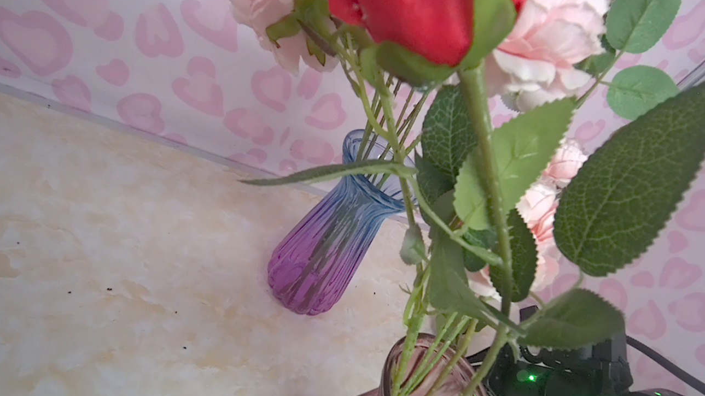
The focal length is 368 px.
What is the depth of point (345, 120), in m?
0.594
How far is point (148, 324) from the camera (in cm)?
37.7
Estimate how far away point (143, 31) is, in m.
0.446
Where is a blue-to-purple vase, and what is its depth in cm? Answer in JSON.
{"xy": [313, 255], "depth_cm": 44.0}
